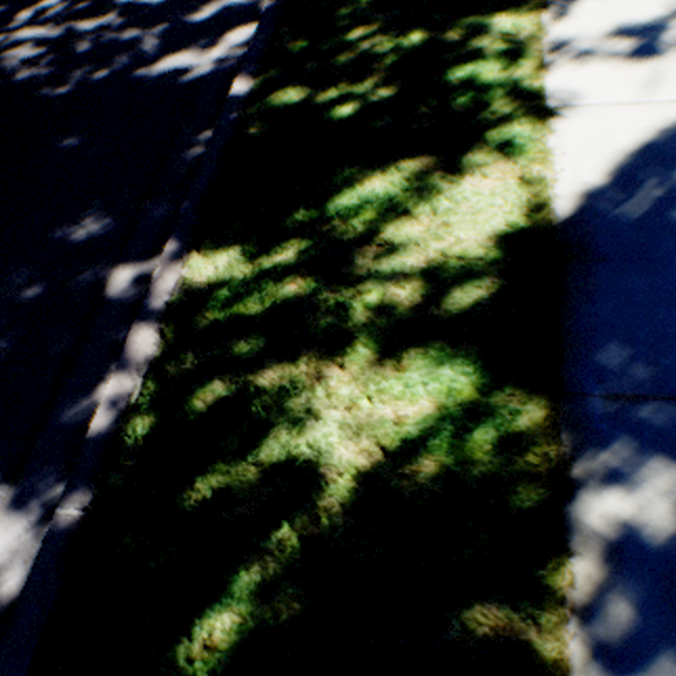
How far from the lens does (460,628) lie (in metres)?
2.32

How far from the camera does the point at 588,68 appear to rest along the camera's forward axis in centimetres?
487

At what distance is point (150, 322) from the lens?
356 cm

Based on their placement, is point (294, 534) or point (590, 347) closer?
point (294, 534)

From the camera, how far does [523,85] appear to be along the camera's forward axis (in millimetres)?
4800

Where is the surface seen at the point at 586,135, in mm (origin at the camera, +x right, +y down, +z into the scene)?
(1363, -1076, 4363)

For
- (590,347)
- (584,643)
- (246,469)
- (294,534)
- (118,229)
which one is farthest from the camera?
(118,229)

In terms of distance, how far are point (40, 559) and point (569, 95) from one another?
4068 millimetres

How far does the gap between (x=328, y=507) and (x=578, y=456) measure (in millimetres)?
1016

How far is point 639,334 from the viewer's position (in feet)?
10.7

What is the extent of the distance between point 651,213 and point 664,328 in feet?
2.66

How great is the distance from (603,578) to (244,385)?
5.61 feet

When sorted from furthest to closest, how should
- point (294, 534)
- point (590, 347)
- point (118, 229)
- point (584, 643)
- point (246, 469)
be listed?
point (118, 229) > point (590, 347) > point (246, 469) > point (294, 534) > point (584, 643)

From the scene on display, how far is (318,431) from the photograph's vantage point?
297cm

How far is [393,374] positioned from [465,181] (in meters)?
1.48

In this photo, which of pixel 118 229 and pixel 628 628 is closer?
pixel 628 628

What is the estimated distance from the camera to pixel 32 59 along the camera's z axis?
20.4ft

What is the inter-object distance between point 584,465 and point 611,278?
110 centimetres

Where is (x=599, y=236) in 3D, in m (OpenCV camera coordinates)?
(1.27, -0.45, 3.74)

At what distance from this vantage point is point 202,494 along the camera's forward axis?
2769mm

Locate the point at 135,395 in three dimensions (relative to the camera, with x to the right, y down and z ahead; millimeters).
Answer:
(-1002, 297, 3196)

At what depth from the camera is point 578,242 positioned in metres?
3.72

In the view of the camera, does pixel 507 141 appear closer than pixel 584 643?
No
